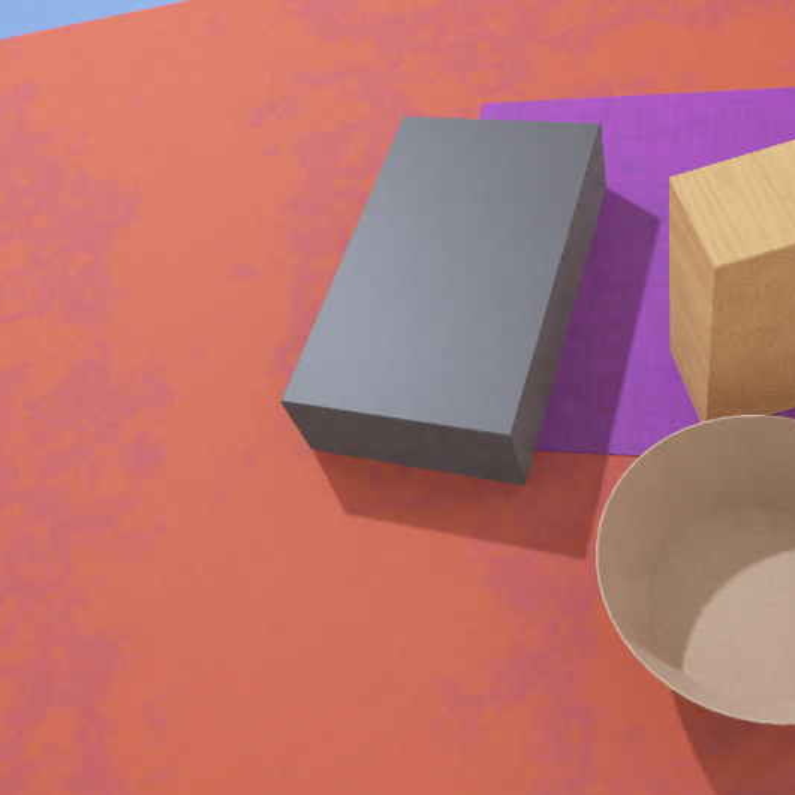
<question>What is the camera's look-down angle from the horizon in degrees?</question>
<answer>54 degrees</answer>
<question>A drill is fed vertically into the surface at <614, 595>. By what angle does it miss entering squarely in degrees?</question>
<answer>72 degrees</answer>
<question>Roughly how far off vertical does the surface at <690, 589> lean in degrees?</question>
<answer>90 degrees</answer>
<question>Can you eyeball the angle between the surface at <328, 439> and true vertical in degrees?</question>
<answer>0 degrees</answer>
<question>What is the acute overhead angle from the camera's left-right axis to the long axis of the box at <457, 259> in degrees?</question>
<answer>72 degrees</answer>
